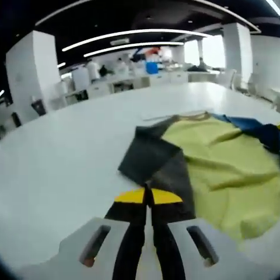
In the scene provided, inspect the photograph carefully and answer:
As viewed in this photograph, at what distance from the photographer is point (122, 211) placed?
77mm

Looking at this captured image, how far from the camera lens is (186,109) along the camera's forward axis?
1.481ft

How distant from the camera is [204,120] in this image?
1.112 ft

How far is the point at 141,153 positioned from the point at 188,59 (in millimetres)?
6756

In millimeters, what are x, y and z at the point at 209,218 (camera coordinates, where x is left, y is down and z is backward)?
(-96, 112, -128)

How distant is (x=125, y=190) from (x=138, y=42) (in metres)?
6.893

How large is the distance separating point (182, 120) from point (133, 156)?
0.192 m

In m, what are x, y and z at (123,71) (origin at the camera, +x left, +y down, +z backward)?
(0.301, -1.233, -1.967)

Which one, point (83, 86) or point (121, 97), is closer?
point (121, 97)

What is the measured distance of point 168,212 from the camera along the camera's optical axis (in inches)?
2.88

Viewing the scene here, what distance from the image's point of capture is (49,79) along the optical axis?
1899 millimetres

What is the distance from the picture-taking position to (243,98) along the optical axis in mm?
515

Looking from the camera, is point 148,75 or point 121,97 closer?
point 121,97

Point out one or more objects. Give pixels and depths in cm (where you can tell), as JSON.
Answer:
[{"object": "white table", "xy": [61, 157], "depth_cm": 31.3}, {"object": "dark grey sleeve", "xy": [150, 154], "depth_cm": 25.1}, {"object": "yellow garment", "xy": [218, 169], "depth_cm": 19.0}, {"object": "blue cloth", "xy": [265, 134]}]

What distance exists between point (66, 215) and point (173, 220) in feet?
0.667

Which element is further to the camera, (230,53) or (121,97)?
(230,53)

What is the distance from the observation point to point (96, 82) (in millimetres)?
2367

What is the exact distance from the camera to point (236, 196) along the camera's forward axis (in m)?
0.140
